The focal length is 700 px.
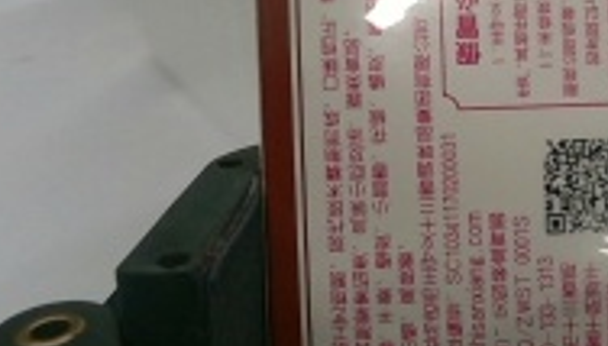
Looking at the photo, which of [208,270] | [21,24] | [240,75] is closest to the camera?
[208,270]

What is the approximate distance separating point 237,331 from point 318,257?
1.1cm

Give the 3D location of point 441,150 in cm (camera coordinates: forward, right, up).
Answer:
(7.4, 1.5, 0.2)

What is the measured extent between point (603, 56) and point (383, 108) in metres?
0.024

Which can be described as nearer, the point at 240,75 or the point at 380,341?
the point at 380,341

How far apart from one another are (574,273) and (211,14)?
15.2 cm

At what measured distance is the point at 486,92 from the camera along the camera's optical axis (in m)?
0.073

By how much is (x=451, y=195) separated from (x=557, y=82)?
0.017m

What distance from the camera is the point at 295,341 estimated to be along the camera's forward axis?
0.078 meters

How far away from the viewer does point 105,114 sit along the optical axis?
0.256m

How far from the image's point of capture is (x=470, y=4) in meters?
0.073

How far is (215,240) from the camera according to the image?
7.1cm

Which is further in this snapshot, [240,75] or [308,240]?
[240,75]

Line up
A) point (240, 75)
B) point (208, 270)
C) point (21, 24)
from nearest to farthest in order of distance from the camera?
point (208, 270), point (240, 75), point (21, 24)

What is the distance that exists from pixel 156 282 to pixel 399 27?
1.39 inches

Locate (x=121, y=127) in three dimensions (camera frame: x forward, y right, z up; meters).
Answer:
(0.252, -0.060, 0.016)

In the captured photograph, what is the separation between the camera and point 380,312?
0.075 m

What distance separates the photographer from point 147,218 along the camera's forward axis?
8.82 inches

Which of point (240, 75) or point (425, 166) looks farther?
point (240, 75)

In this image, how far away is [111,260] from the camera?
0.215 m

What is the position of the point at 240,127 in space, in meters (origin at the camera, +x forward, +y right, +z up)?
(0.236, -0.019, 0.015)

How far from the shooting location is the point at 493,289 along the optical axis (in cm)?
7.2
